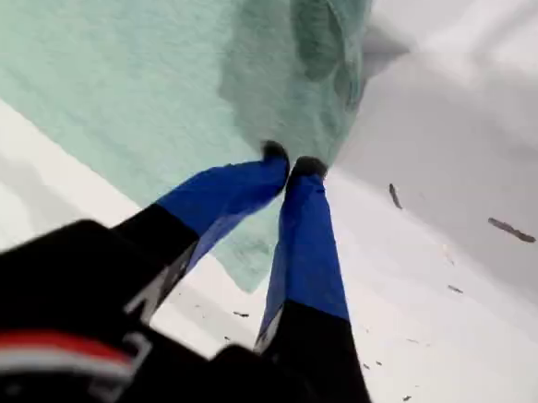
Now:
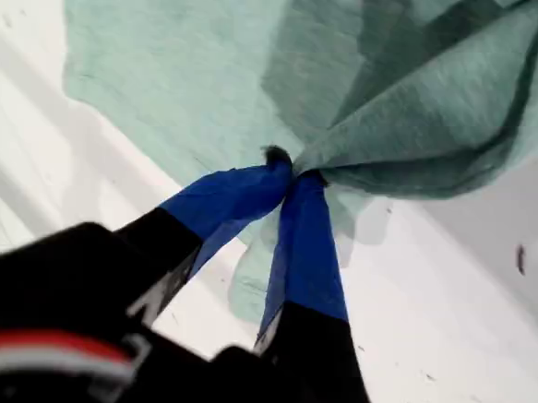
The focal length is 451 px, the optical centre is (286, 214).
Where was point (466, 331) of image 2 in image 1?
[387, 279]
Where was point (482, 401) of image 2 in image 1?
[428, 346]
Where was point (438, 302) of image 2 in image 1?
[355, 259]
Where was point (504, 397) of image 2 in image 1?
[444, 335]
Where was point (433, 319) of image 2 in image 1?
[357, 278]
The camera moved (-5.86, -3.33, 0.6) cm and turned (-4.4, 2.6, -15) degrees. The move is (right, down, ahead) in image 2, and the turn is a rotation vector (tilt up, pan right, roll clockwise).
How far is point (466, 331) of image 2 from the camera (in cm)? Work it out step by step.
Same point in image 1: (387, 279)
Lens distortion: small
With the camera's turn undone = (387, 279) rotated by (4.4, -2.6, 15) degrees = (350, 265)
Disparity in x = 350 − 466 = -116 px
Pixels from centre = 350 − 286 = 64 px
Depth = (focal length × move right − pixels from centre × move ahead) ÷ disparity = (451 × (-5.86) − 64 × 0.6) ÷ (-116) = (-2642.86 − 38.4) ÷ (-116) = -2681.26 ÷ (-116) = 23.1 cm
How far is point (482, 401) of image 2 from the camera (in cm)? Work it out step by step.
Same point in image 1: (428, 346)
Lens distortion: small
With the camera's turn undone = (428, 346) rotated by (4.4, -2.6, 15) degrees = (370, 337)
Disparity in x = 370 − 482 = -112 px
Pixels from centre = 370 − 286 = 84 px
Depth = (focal length × move right − pixels from centre × move ahead) ÷ disparity = (451 × (-5.86) − 84 × 0.6) ÷ (-112) = (-2642.86 − 50.4) ÷ (-112) = -2693.26 ÷ (-112) = 24.0 cm
